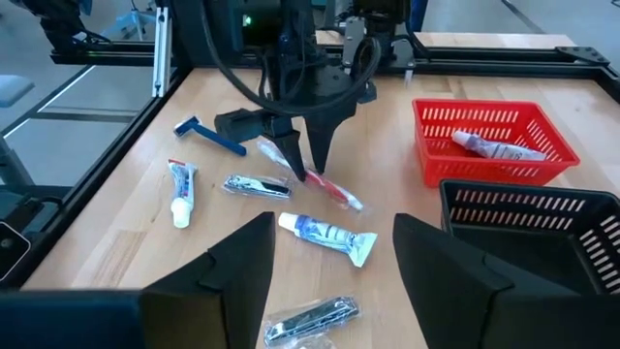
If the robot picked up the black basket at <547, 228>, would it need to carry it left or right to reach the white tube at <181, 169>? left
If the gripper were moved 100 mm forward, would its fingertips stop short of the black basket at <547, 228>? yes
In the wrist camera image, which vertical direction is the black basket at <547, 228> from the white tube? Reply with down or up. down
Would the fingertips go beyond being level with the white tube if the gripper moved 200 mm the way it points? no
